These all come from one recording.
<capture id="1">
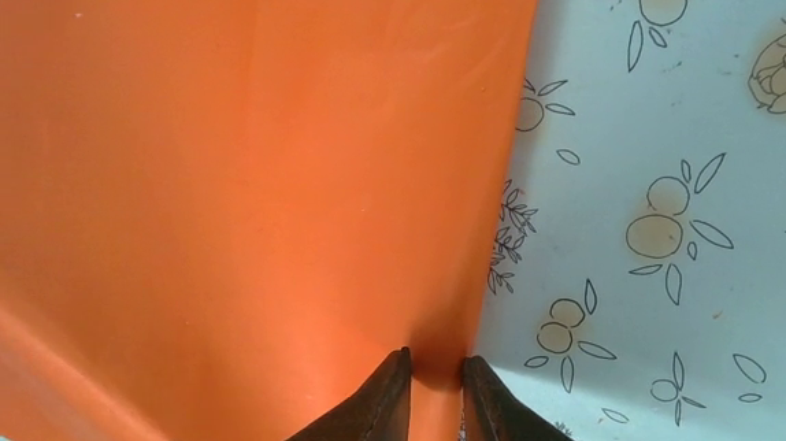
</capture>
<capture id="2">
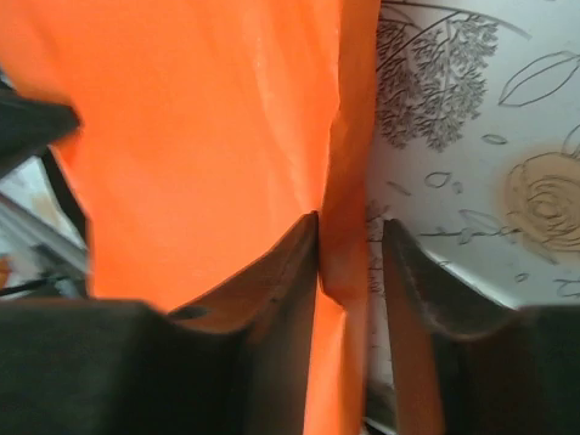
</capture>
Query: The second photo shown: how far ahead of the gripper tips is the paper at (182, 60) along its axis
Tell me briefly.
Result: 62 mm ahead.
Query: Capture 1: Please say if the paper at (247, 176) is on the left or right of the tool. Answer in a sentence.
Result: I'm going with left.
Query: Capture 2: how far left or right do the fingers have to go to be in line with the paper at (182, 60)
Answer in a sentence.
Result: It comes to 62 mm left.
